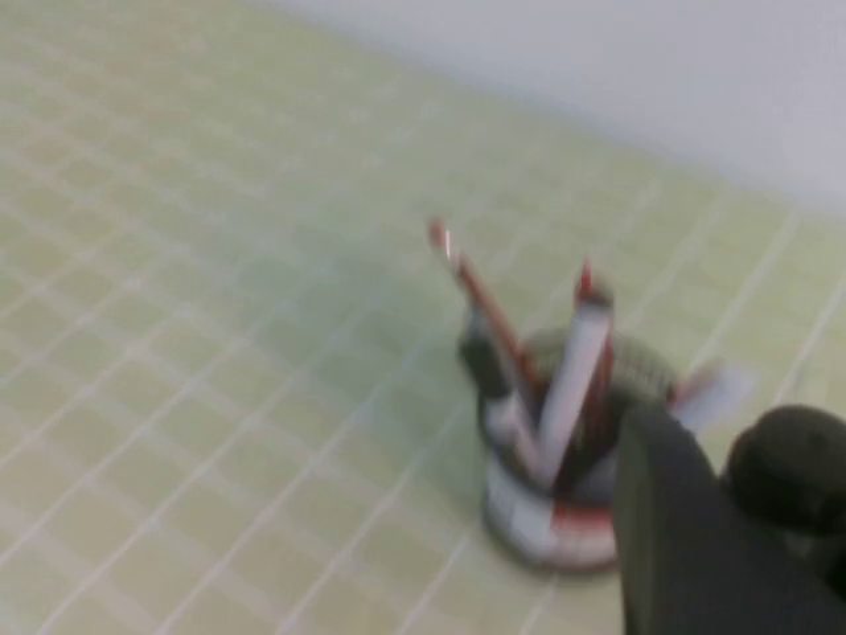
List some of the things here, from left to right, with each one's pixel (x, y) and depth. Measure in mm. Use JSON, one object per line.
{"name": "white marker", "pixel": [477, 324], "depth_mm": 330}
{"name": "white marker", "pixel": [508, 422], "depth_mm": 333}
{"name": "pen holder cup", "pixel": [553, 529], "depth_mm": 363}
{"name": "white marker", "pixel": [590, 328], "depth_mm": 327}

